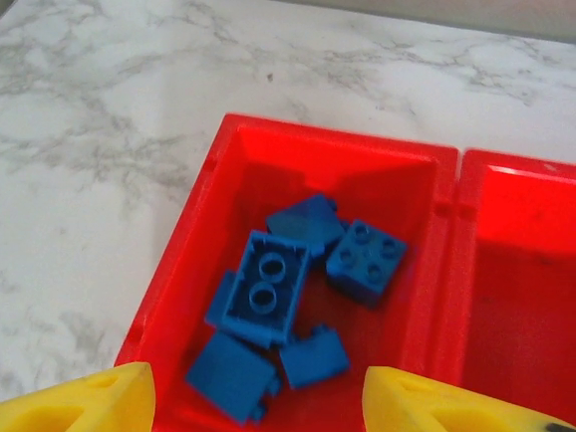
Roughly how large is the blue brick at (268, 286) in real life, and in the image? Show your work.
True span ≈ 5.6 cm
Opposite edges: (250, 341), (286, 237)
Span in the image = sqrt((286 - 250)^2 + (341 - 237)^2) = 110 px
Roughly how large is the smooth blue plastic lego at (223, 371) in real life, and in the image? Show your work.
True span ≈ 3.8 cm
Opposite edges: (200, 356), (262, 398)
Span in the image = sqrt((262 - 200)^2 + (398 - 356)^2) = 75 px
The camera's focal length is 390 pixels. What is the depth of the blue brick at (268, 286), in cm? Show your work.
Distance = focal length * true span / span in the image = 390 * 5.6 / 110 = 19.9 cm
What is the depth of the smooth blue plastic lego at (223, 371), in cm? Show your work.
Distance = focal length * true span / span in the image = 390 * 3.8 / 75 = 19.8 cm
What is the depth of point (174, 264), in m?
0.180
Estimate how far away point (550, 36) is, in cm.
30.4
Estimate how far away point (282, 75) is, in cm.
32.6
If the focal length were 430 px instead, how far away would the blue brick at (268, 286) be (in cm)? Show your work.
Distance = focal length * true span / span in the image = 430 * 5.6 / 110 = 21.9 cm
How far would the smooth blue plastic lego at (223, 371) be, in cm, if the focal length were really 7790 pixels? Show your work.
Distance = focal length * true span / span in the image = 7790 * 3.8 / 75 = 394.7 cm
